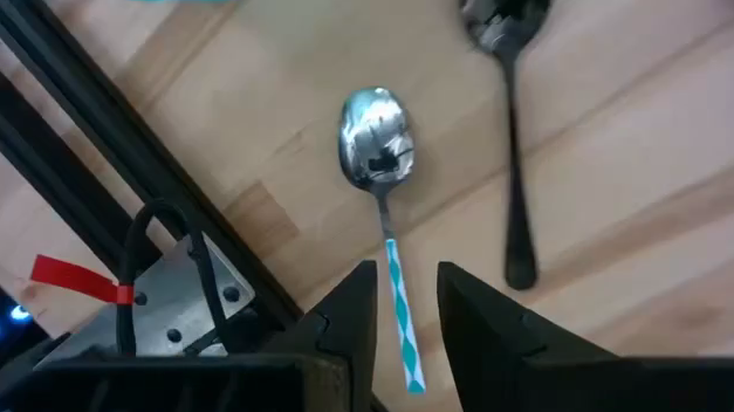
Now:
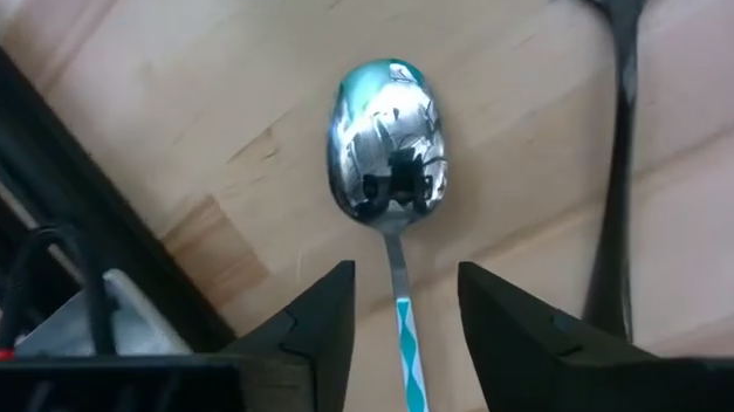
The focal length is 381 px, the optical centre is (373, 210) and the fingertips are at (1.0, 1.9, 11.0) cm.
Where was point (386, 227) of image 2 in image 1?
[377, 191]
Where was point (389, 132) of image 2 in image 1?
[377, 132]
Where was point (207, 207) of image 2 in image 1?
[256, 188]
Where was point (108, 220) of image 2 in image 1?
[190, 199]
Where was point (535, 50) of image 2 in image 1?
[460, 80]
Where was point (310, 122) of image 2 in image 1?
[325, 127]
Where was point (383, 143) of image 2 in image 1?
[374, 139]
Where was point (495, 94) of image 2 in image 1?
[439, 106]
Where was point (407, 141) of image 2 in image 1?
[389, 137]
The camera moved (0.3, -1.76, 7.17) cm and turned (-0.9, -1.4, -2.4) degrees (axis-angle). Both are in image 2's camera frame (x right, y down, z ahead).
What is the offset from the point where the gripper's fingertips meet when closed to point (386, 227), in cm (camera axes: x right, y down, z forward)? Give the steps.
Match in image 1: (377, 191)
Lens distortion: small
Corrected for the turn = (377, 191) rotated by (0.9, 1.4, 2.4) degrees = (387, 185)
Parallax in y = 185 - 227 = -42 px
Pixels from centre = 185 - 210 = -25 px
Depth = (focal length * move down - pixels from centre * move ahead) / parallax = (381 * (-1.76) - (-25) * 7.17) / (-42) = (-670.56 - (-179.25)) / (-42) = -491.31 / (-42) = 11.7 cm
Right of the camera = (x - centre x) * depth / focal length = (386 - 373) * 11.7 / 381 = 0.4 cm
Down from the camera = (y - centre y) * depth / focal length = (227 - 210) * 11.7 / 381 = 0.5 cm
From the fingertips = (right, down, depth) - fingertips = (0.4, 0.5, 11.7) - (1.0, 1.9, 11.0) = (-0.6, -1.4, 0.7) cm
Between the fingers? maybe
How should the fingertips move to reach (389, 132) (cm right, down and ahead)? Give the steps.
Match in image 1: (377, 132)
Lens distortion: small
Corrected for the turn = (377, 132) rotated by (0.9, 1.4, 2.4) degrees = (390, 126)
Parallax in y = 126 - 132 = -6 px, too small to triangulate
Estimated depth ≈ 10.7 cm
Right of the camera = (x - centre x) * depth / focal length = (389 - 373) * 10.7 / 381 = 0.4 cm
Down from the camera = (y - centre y) * depth / focal length = (132 - 210) * 10.7 / 381 = -2.2 cm
From the fingertips = (right, down, depth) - fingertips = (0.4, -2.2, 10.7) - (1.0, 1.9, 11.0) = (-0.6, -4.1, -0.3) cm
Between the fingers? no
